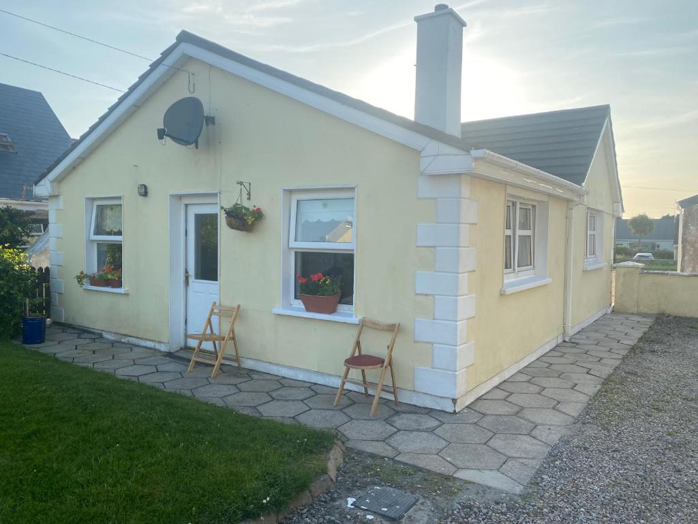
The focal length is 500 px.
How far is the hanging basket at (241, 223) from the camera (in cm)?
645.7
